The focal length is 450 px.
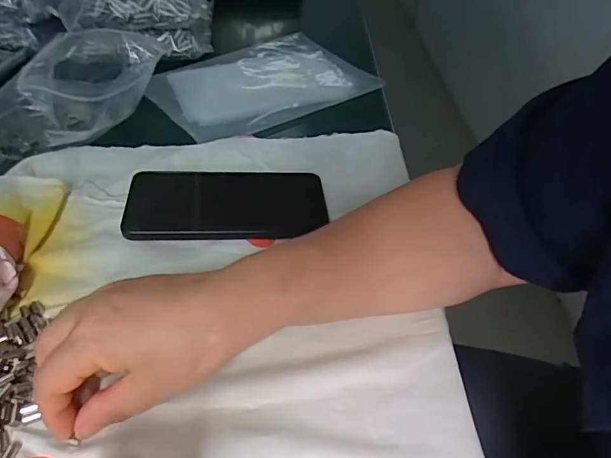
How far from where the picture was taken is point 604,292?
0.786ft

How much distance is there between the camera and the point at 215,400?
26.6cm

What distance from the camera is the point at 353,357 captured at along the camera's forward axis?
11.38 inches

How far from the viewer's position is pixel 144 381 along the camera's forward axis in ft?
0.75

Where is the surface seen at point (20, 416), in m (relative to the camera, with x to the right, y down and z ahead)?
(-0.158, 0.104, 0.252)

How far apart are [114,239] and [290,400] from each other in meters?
0.19

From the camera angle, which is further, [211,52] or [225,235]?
[211,52]

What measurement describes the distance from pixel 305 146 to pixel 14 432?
1.127 ft

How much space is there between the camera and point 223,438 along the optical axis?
0.811 ft

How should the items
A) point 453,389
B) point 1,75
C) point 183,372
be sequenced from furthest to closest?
point 1,75 > point 453,389 > point 183,372

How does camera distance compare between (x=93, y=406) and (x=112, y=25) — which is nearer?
(x=93, y=406)

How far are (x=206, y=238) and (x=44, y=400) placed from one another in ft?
0.53

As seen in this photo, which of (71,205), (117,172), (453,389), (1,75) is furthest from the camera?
(1,75)

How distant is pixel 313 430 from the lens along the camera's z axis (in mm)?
255

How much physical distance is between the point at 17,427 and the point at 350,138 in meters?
0.38

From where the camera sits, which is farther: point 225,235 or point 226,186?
point 226,186

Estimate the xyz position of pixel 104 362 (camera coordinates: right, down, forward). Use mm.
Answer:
(-98, 65, 221)

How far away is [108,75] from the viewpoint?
0.61 m

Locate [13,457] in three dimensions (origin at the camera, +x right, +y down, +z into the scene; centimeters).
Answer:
(-15.3, 12.0, 23.9)

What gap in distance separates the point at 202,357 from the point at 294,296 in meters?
0.06

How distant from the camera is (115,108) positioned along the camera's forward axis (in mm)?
389

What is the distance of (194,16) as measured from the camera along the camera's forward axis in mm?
571

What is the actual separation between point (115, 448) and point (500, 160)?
275 millimetres
